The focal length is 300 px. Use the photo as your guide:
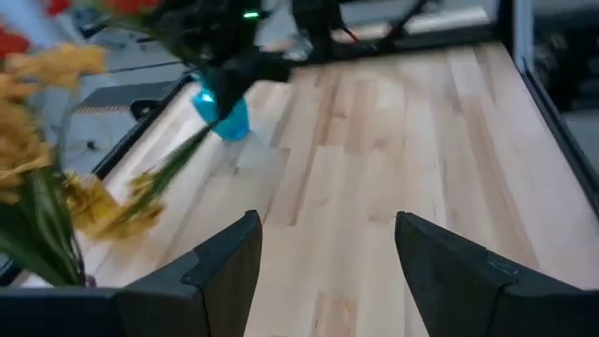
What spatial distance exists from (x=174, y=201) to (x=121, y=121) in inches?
106.79

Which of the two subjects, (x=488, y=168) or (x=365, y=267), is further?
(x=488, y=168)

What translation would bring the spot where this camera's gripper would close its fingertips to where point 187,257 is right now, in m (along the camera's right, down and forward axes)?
(-0.037, 0.001, -0.040)

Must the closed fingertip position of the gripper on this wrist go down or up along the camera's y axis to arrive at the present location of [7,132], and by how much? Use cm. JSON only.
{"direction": "up", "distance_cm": 4.4}

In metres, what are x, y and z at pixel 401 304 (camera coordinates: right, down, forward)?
(0.096, 0.129, 0.291)

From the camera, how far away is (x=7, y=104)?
0.186m

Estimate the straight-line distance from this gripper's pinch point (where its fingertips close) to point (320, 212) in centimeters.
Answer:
28.8

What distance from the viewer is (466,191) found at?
0.364 metres

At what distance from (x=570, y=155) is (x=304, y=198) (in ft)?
1.085

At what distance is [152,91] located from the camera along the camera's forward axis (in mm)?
3027

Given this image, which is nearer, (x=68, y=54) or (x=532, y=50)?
(x=68, y=54)

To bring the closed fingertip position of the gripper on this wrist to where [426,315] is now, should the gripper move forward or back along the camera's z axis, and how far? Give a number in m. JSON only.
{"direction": "back", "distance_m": 0.024}

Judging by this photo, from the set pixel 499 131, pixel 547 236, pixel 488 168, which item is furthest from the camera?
pixel 499 131

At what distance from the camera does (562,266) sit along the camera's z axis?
0.280 metres

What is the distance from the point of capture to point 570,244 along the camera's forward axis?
292 millimetres

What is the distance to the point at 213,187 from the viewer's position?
0.479 meters

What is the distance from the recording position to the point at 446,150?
0.418 metres

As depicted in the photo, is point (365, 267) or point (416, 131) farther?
point (416, 131)

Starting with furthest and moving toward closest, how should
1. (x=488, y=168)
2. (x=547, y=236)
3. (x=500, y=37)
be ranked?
(x=500, y=37), (x=488, y=168), (x=547, y=236)

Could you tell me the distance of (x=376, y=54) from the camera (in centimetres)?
65.0

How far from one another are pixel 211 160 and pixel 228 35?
243mm

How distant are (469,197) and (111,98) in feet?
11.972

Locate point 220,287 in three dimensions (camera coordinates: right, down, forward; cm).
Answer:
(-1.8, 2.5, 6.6)

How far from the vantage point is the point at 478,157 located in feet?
1.297

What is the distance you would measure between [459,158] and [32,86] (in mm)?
437

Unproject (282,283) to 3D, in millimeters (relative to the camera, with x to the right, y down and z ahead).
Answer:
(-22, 125, 337)

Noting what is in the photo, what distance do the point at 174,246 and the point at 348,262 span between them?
238 mm
